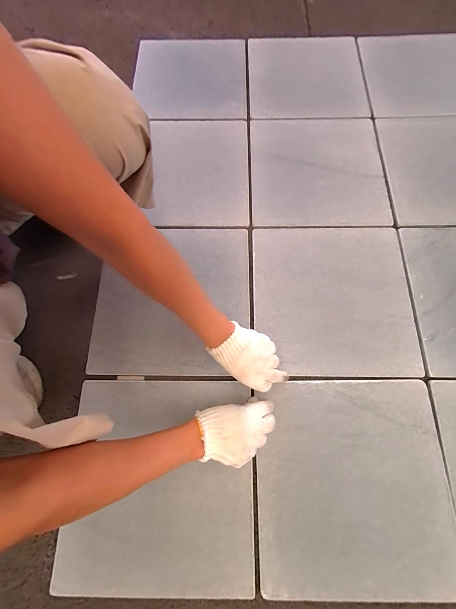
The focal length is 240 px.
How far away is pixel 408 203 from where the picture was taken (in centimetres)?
51.6

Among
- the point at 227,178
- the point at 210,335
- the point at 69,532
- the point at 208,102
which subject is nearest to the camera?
the point at 210,335

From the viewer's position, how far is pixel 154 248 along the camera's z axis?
226mm

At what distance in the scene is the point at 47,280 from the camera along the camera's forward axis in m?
0.492

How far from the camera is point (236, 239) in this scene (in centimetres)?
50.8

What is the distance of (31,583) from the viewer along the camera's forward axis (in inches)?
14.38

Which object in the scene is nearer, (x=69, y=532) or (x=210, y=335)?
(x=210, y=335)

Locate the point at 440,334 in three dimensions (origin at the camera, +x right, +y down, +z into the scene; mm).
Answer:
(399, 56, 449)

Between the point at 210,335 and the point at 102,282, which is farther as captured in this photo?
the point at 102,282

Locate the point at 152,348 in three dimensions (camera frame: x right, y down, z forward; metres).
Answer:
(-0.141, 0.083, 0.451)

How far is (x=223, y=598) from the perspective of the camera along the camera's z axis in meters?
0.356

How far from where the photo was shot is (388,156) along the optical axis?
56.8cm

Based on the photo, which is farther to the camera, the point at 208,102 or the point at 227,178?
the point at 208,102

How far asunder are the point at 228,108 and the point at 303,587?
3.157 feet

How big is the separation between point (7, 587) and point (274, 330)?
57.2cm

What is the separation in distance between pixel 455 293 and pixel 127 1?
1261mm

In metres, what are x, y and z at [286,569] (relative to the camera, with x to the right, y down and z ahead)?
(0.088, 0.396, 0.360)

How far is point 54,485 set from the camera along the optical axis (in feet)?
0.697

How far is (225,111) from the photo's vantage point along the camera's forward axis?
616 mm

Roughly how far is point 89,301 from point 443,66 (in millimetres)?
1043

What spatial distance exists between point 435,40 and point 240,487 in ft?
3.944

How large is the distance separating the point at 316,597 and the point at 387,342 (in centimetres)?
40.3

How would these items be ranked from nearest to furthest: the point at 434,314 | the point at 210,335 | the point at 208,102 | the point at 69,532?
the point at 210,335, the point at 69,532, the point at 434,314, the point at 208,102
